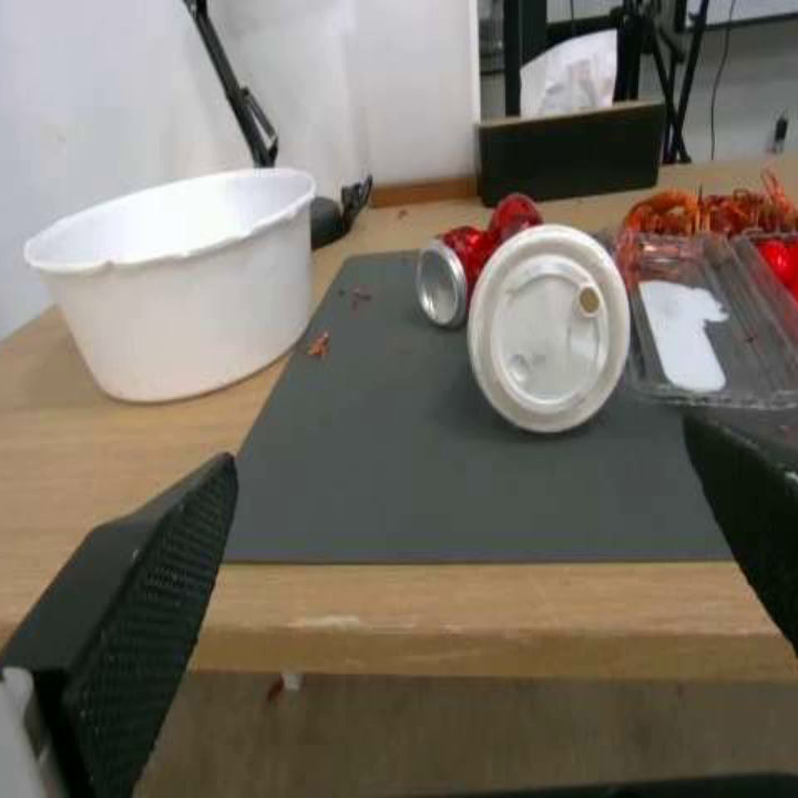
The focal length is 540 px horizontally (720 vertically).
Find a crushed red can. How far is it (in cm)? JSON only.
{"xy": [451, 264], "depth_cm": 42.1}
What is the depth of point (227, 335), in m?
0.404
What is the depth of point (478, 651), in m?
0.233
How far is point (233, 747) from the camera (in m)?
1.091
